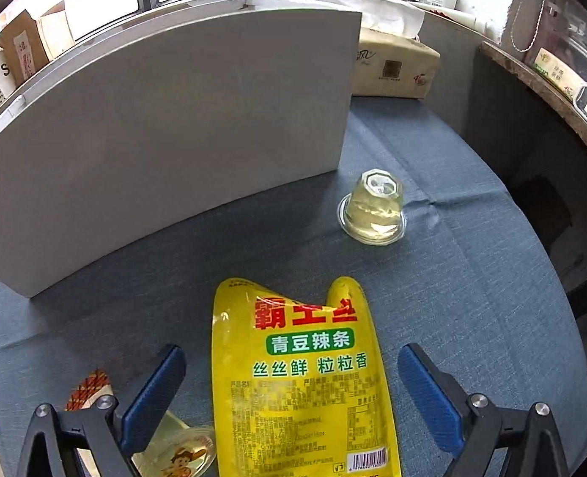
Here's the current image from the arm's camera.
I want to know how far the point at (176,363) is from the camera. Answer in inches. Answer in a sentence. The z-distance from the camera to the point at (176,363) is 4 in.
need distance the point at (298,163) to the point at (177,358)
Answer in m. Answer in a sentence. A straight line from the point at (298,163) to the point at (177,358) would be 0.14 m long.
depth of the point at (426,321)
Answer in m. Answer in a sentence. Seen from the camera, the point at (426,321) lies at a depth of 0.13 m.
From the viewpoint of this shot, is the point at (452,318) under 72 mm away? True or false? False.
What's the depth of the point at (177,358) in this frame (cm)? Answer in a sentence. The range from the camera to the point at (177,358) is 9 cm.
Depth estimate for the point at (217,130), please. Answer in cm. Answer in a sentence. In this image, the depth of the point at (217,130) is roughly 13 cm.
